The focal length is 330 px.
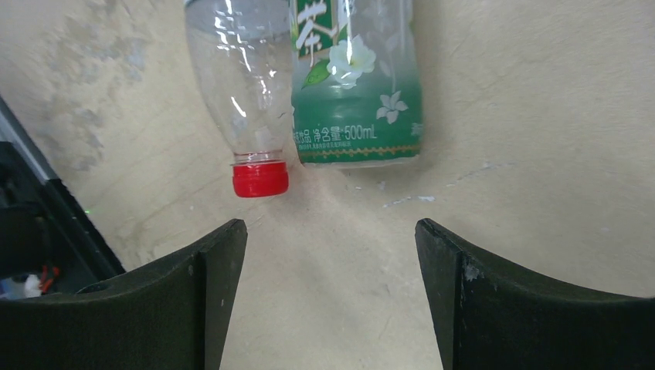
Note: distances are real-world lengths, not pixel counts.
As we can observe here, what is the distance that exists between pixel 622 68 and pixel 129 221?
0.351 metres

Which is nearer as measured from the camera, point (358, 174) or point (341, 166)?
point (341, 166)

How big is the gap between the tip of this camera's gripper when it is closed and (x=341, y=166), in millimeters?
26

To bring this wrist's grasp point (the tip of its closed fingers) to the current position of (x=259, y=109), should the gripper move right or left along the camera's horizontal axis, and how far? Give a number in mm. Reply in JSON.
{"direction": "left", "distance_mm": 38}

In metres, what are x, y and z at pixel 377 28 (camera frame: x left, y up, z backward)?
(-0.018, 0.067, -0.137)

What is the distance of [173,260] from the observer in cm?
9.6

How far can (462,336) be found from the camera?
97 mm

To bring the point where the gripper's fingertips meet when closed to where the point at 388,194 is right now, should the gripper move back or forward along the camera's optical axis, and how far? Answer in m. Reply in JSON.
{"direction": "forward", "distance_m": 0.052}

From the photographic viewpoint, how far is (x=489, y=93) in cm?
17.5

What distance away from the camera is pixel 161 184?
26.9 centimetres

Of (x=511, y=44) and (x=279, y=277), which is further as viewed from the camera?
(x=279, y=277)

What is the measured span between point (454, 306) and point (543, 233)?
10.2 centimetres

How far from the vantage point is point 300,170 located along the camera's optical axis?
221 mm

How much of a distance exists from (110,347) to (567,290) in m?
0.092

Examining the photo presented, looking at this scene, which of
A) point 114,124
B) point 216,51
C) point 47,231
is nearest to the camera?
point 216,51

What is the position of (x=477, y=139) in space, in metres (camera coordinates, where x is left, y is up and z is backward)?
(-0.078, 0.027, -0.180)

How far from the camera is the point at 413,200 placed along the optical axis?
19.7 centimetres

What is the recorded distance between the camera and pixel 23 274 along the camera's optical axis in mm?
303

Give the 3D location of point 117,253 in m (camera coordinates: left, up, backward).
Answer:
(0.197, -0.059, -0.301)

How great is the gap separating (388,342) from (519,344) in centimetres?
16.1

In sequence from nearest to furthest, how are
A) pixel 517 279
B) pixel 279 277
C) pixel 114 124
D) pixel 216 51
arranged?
pixel 517 279 → pixel 216 51 → pixel 279 277 → pixel 114 124

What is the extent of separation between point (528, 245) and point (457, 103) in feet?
0.280

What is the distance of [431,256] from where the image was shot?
128 mm

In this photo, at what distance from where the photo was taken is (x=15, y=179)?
1.067ft

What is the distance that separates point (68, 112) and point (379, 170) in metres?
0.293

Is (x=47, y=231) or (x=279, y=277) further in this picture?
(x=47, y=231)

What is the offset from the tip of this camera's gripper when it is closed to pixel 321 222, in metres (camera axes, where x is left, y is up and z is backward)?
(0.006, -0.006, -0.071)
